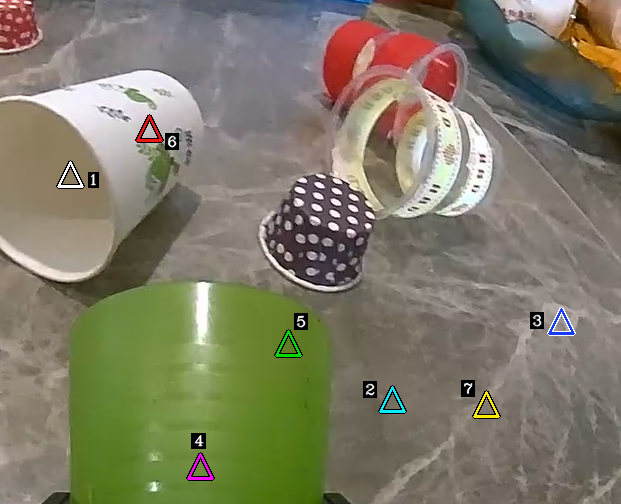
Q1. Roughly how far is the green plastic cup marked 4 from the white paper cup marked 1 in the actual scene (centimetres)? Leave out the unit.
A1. 11.3

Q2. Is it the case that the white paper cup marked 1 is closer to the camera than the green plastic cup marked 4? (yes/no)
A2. No.

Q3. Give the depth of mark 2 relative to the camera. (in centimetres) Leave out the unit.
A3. 22.3

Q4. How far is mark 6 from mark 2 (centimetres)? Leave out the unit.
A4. 13.5

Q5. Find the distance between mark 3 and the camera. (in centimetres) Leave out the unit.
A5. 30.3

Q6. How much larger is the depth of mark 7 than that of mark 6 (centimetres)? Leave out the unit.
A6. 3.9

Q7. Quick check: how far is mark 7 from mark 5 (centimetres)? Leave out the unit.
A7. 14.8

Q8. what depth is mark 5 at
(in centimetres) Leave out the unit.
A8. 12.3

